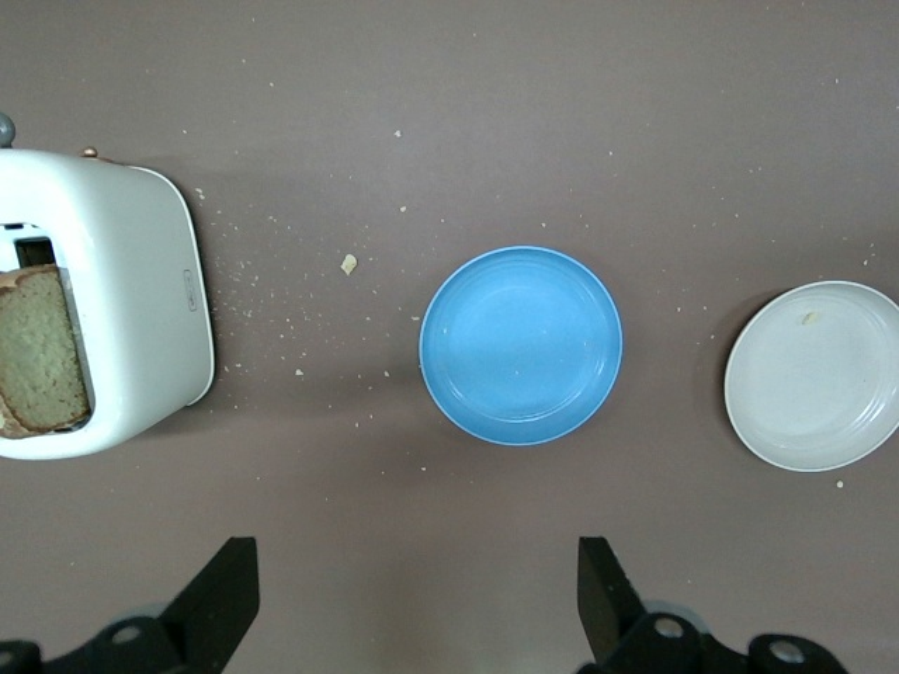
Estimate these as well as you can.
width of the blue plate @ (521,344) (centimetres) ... 20.0
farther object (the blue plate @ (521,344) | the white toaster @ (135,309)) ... blue plate
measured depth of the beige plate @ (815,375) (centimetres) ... 54.4
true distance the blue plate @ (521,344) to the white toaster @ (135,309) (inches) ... 13.4
